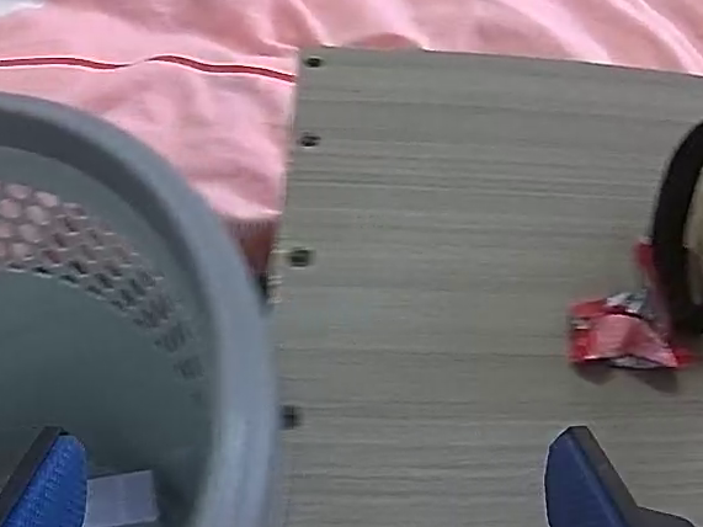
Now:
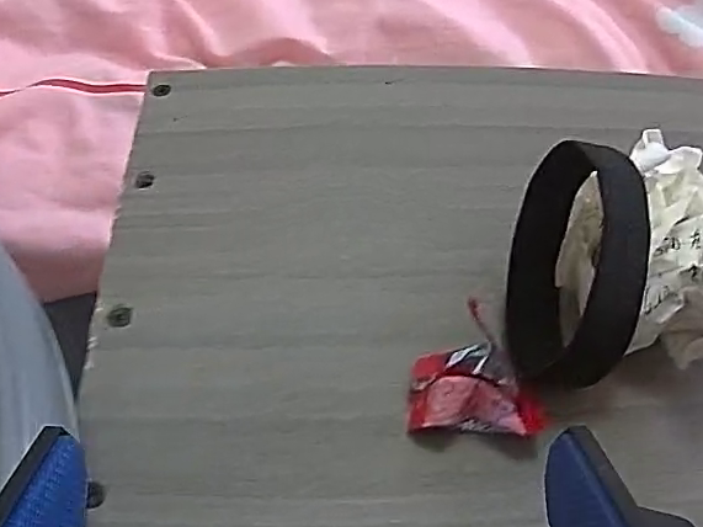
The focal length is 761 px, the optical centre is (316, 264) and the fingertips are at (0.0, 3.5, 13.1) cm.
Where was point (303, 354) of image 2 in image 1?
[474, 296]
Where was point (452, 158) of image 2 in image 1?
[581, 140]
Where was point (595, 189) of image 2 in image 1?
out of view
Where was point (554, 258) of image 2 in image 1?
[683, 224]
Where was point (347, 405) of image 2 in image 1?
[516, 342]
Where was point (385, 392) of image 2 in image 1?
[548, 332]
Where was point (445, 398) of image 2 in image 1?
[608, 334]
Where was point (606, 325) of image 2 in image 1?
out of view
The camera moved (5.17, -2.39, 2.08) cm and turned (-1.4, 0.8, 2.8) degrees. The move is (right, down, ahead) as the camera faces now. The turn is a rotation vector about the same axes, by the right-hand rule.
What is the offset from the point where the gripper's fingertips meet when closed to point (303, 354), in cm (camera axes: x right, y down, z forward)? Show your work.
In image 1: (474, 296)
Lens distortion: small
Corrected for the turn = (474, 296) rotated by (1.4, -0.8, -2.8) degrees = (464, 270)
Disparity in x = 464 - 303 = 161 px
Pixels from centre = 464 - 316 = 148 px
Depth = (focal length × move right - pixels from centre × move ahead) / disparity = (761 × 5.17 - 148 × 2.08) / 161 = (3934.37 - 307.84) / 161 = 3626.53 / 161 = 22.5 cm
Right of the camera = (x - centre x) × depth / focal length = (303 - 316) × 22.5 / 761 = -0.4 cm
Down from the camera = (y - centre y) × depth / focal length = (354 - 264) × 22.5 / 761 = 2.7 cm
From the fingertips = (right, down, depth) - fingertips = (-0.4, 2.7, 22.5) - (0.0, 3.5, 13.1) = (-0.4, -0.8, 9.4) cm
Between the fingers? no
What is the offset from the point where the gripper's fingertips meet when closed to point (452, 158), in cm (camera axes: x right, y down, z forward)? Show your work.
In image 1: (581, 140)
Lens distortion: too large to triangulate
Depth ≈ 26.5 cm
Right of the camera = (x - centre x) × depth / focal length = (452 - 316) × 26.5 / 761 = 4.7 cm
Down from the camera = (y - centre y) × depth / focal length = (158 - 264) × 26.5 / 761 = -3.7 cm
From the fingertips = (right, down, depth) - fingertips = (4.7, -3.7, 26.5) - (0.0, 3.5, 13.1) = (4.7, -7.2, 13.4) cm
Between the fingers? no
